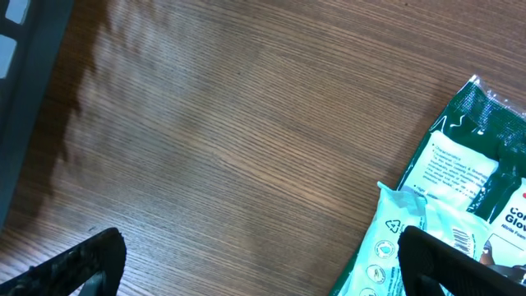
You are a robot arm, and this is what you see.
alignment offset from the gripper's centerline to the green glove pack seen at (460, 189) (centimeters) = 15 to the right; 4 down
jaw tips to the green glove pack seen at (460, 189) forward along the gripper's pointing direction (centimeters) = 9
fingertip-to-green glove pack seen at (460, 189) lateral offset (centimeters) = 15 to the right
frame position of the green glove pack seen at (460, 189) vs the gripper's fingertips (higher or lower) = higher
